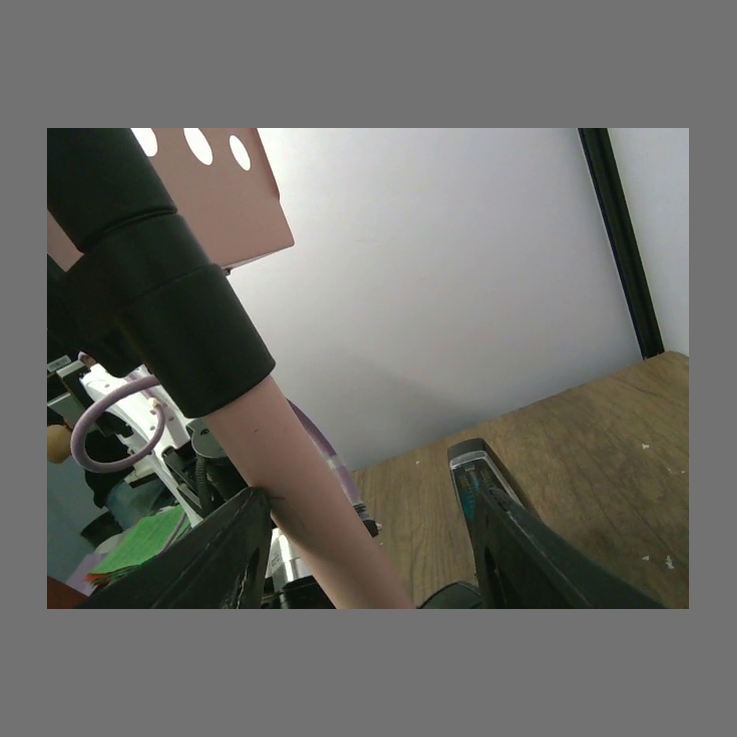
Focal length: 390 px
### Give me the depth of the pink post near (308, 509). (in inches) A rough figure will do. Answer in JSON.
{"result_in": 4}

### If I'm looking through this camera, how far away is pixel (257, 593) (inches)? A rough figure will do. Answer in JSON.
{"result_in": 4}

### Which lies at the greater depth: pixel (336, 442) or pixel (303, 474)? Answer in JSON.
{"result": "pixel (336, 442)"}

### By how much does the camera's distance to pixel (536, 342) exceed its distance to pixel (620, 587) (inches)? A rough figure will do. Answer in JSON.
{"result_in": 28}

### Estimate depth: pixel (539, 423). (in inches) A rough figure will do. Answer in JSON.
{"result_in": 27}

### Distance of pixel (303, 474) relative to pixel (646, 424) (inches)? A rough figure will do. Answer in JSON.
{"result_in": 25}

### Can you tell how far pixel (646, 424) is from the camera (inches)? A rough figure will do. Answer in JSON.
{"result_in": 22}

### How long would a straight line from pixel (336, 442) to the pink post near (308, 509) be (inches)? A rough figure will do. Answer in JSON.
{"result_in": 32}

